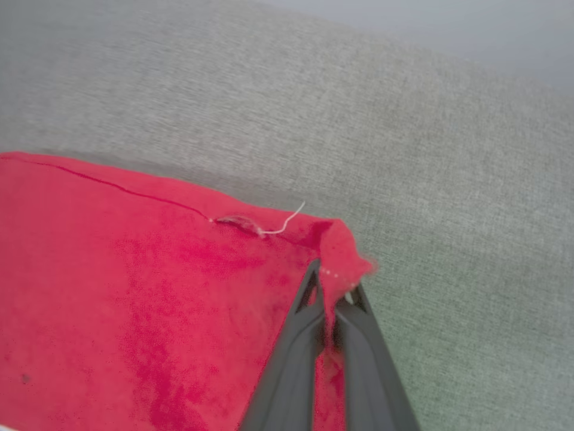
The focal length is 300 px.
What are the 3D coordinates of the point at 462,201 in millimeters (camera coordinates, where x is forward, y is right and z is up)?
(161, 102, 8)

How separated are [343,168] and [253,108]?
69 millimetres

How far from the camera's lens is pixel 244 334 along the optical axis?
0.493ft

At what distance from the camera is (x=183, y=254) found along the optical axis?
0.544ft

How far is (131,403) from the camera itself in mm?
137

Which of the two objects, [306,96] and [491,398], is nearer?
[491,398]

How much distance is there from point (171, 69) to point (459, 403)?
0.844 ft

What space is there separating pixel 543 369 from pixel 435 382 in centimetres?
6.0

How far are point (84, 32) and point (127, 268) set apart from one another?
177mm

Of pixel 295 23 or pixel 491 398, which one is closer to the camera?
pixel 491 398

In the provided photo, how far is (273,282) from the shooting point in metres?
0.153

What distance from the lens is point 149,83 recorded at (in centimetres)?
19.9

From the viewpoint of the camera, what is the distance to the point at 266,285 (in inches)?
6.07

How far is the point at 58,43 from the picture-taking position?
21.8cm

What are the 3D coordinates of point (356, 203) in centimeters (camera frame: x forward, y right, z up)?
(16.5, 4.0, 0.7)

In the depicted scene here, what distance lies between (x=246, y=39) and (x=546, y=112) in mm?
209

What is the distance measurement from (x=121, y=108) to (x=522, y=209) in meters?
0.253

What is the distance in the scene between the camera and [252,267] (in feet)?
0.520

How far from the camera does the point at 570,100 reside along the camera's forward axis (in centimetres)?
17.5

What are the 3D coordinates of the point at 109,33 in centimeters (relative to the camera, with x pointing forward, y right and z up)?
(21.7, -12.4, 12.8)
